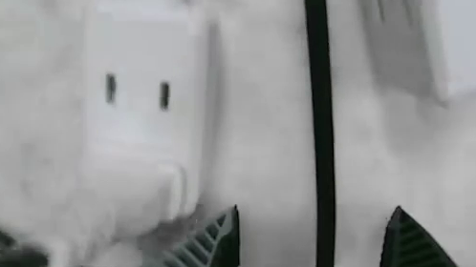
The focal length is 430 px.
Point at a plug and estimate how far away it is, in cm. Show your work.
Pixel: (148, 94)
Edge pixels: (85, 91), (211, 91)
Span in pixels = 211 - 85 = 126 px
Physical span: about 3.3 cm
Distance = focal length * physical span / span in pixels = 430 * 3.3 / 126 = 11.3 cm
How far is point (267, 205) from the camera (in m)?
0.13
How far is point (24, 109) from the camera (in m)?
0.13
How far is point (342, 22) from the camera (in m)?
0.12
